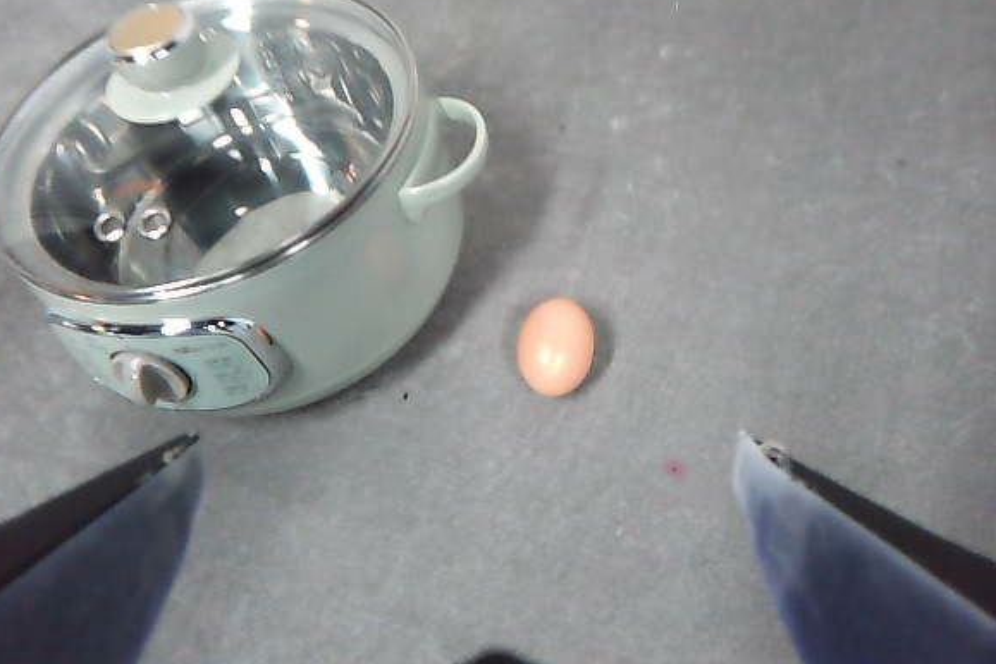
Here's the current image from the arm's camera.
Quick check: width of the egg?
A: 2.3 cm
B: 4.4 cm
B

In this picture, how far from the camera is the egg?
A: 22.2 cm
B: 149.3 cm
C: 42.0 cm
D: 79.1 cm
C

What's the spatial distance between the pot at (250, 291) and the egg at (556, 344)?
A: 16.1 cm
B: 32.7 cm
A

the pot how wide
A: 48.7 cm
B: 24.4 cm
B

